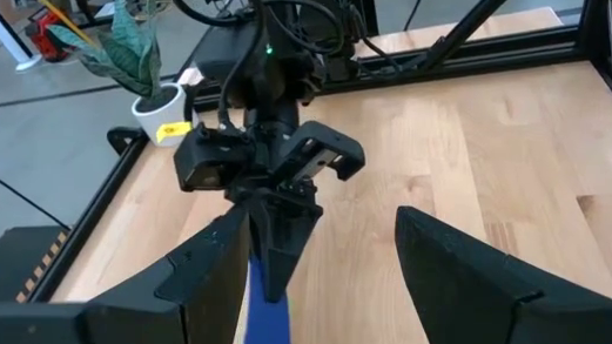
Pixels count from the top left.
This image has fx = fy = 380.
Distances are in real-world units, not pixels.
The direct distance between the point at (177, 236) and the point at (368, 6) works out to 79.3 centimeters.
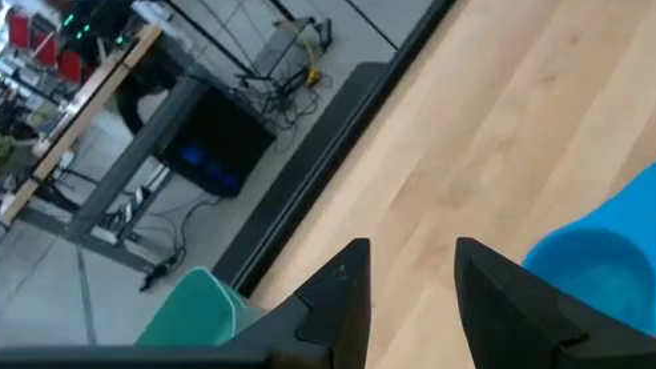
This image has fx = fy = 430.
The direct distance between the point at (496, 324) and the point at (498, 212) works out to 30.0 centimeters.
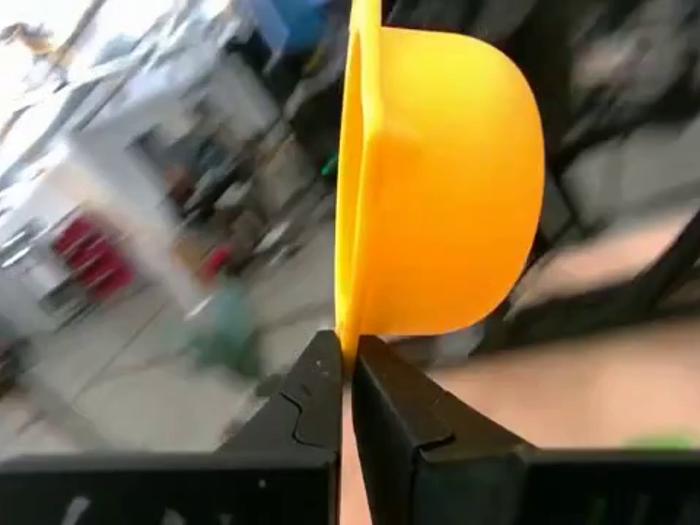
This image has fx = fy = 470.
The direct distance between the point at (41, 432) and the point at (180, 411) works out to 83.7 centimeters.
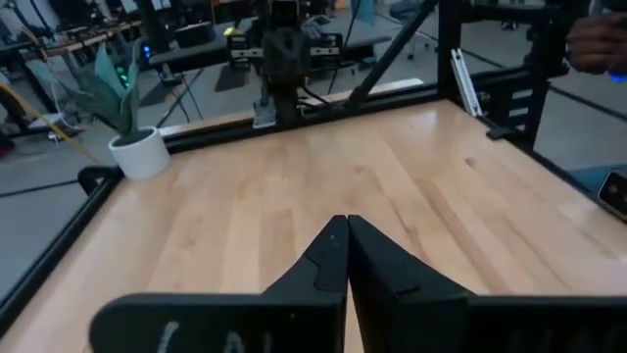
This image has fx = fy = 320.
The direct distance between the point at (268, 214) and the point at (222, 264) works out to 10.4 centimeters.
